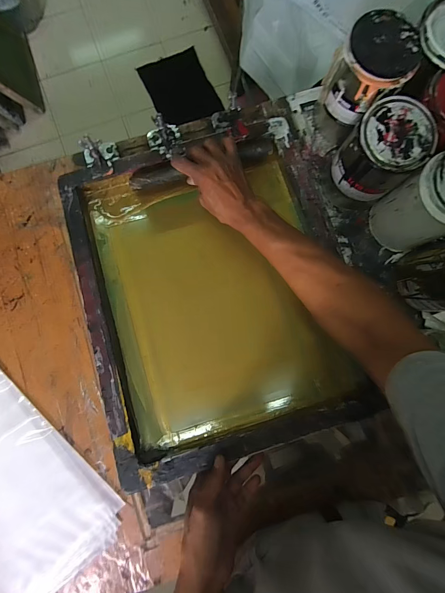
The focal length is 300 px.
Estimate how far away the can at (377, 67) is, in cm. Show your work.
Opposite edges: (412, 24), (325, 111)
True size: about 19.0 cm
Apparent size = sqrt((412 - 325)^2 + (111 - 24)^2) = 123 px
Depth = focal length * true size / apparent size = 300 * 19.0 / 123 = 46.3 cm
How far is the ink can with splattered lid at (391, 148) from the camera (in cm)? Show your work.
Opposite edges: (426, 107), (340, 193)
True size: about 18.4 cm
Apparent size = sqrt((426 - 340)^2 + (193 - 107)^2) = 122 px
Depth = focal length * true size / apparent size = 300 * 18.4 / 122 = 45.2 cm
